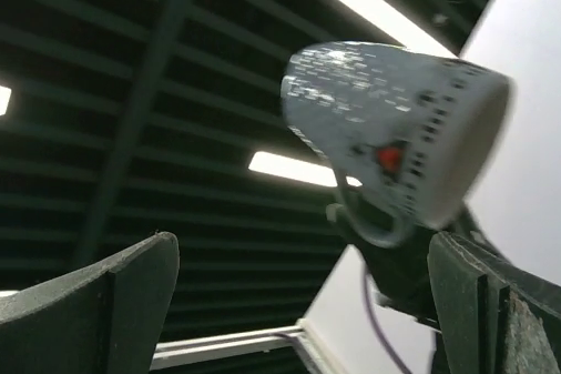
- estimated width of the mug (cm): 9.3
